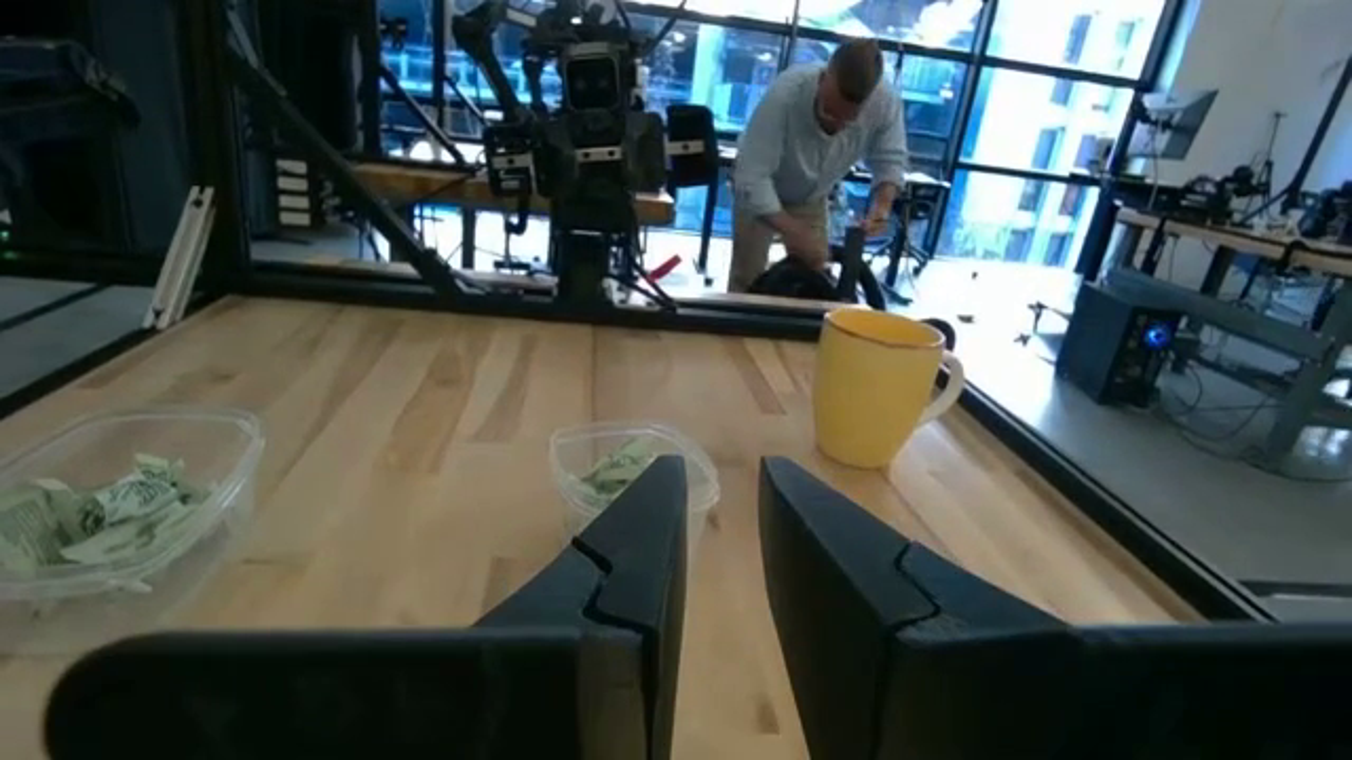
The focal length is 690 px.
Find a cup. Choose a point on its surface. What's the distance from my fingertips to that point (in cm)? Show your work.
Where the fingertips would meet: at (736, 495), depth: about 10.9 cm
Cup: at (879, 351), depth: about 46.7 cm
Ahead = object depth - fingertip depth = 46.7 - 10.9 = 35.8 cm
Right of the fingertips: about 13.2 cm
Down from the fingertips: about -3.7 cm
Distance = sqrt(ahead^2 + right^2 + down^2) = sqrt(35.8^2 + 13.2^2 + (-3.7)^2) = 38.3 cm
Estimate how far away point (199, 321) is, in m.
0.625
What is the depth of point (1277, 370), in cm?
310.3
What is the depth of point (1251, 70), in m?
3.828
